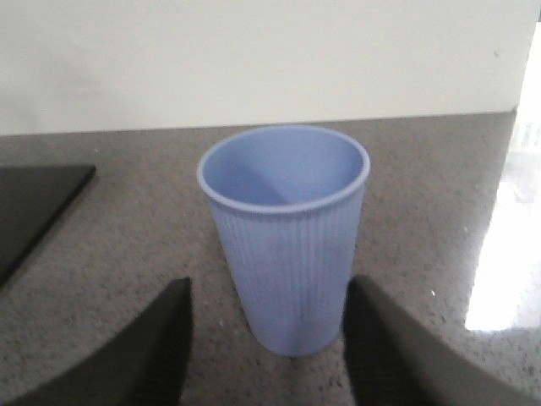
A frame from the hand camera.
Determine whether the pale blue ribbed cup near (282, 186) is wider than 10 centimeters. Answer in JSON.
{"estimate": false}

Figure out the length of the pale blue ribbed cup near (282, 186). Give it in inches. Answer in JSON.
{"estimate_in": 4.8}

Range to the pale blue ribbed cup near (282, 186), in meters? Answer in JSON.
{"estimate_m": 0.247}

